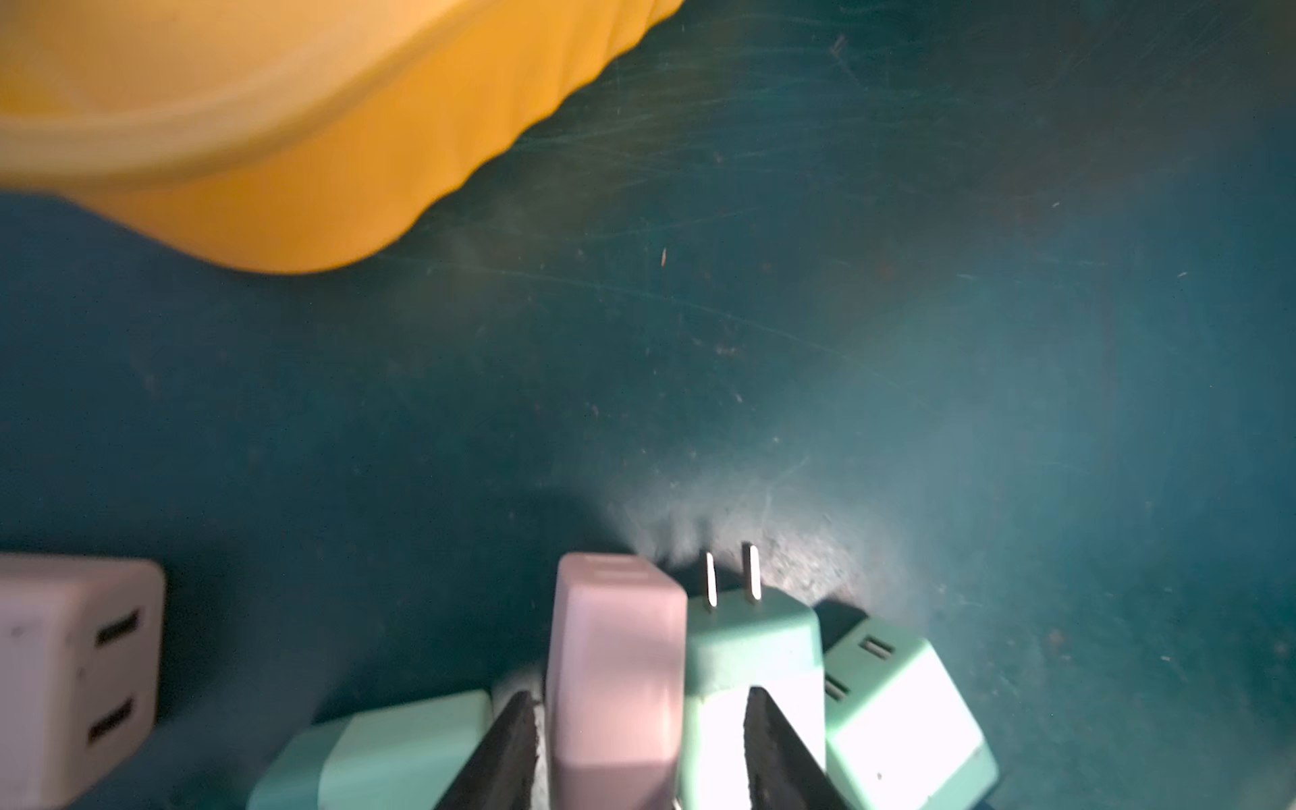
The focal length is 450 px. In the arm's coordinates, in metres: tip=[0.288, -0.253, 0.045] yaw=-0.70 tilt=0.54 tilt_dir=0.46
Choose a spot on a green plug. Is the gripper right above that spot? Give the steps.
Green plug: at (753, 638)
Spot straight below the gripper: (641, 685)
Gap right in the picture ≈ 0.028 m
Gap up in the picture ≈ 0.004 m
Picture right, in the arm's axes = (cos(yaw), sin(yaw)) = (cos(-0.70), sin(-0.70)) = (0.765, -0.644)
Picture up, in the arm's axes = (-sin(yaw), cos(yaw)) = (0.644, 0.765)
Move = gap right × picture right + gap up × picture up = 0.028 × (0.765, -0.644) + 0.004 × (0.644, 0.765) = (0.024, -0.015) m
Goal = tip + move = (0.288, -0.253) + (0.024, -0.015) = (0.312, -0.268) m
Length of the move = √(0.024² + (-0.015)²) = 0.028 m
Lined up (within 0.02 m)? 0.028 ≥ 0.02, so no
